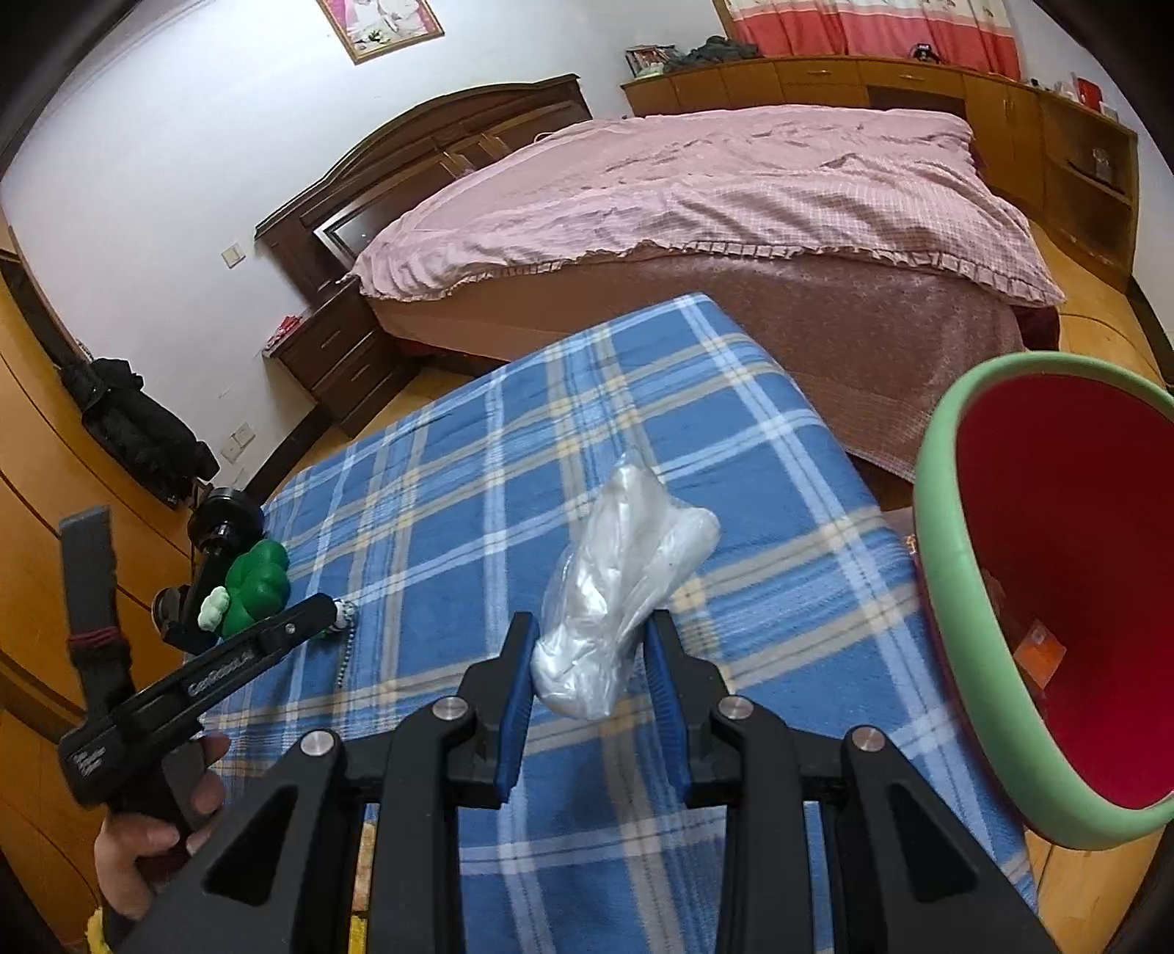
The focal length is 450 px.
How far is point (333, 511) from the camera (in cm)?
31.4
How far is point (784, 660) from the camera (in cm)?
14.2
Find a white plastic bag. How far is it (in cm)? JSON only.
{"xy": [642, 541], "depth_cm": 11.8}
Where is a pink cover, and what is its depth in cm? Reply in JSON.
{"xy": [890, 187], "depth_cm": 40.1}
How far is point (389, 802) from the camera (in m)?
0.051
